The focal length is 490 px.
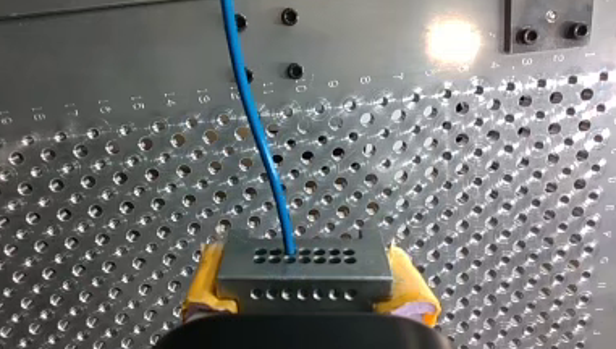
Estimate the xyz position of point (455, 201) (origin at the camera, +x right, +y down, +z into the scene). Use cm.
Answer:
(9.9, 1.8, 32.9)

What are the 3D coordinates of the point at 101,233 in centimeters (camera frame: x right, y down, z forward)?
(-13.6, 3.9, 31.7)

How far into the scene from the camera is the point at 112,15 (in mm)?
282

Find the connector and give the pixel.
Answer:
(304, 265)

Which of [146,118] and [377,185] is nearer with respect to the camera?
[146,118]

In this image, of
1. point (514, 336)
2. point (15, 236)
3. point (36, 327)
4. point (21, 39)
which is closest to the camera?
point (21, 39)

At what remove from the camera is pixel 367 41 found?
0.297 metres

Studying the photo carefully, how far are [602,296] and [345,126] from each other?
0.231 meters

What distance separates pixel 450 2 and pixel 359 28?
5.5cm

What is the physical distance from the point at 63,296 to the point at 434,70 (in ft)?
0.937

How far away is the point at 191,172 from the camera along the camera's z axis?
0.310 metres

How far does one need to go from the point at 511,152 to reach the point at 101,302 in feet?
0.965

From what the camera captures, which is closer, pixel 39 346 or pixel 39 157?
pixel 39 157

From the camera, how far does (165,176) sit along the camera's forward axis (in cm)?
31.0

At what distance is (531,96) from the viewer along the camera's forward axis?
314 mm

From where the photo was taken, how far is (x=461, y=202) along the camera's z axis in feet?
1.084

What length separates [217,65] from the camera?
0.965 ft

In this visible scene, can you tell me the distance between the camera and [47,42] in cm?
28.4
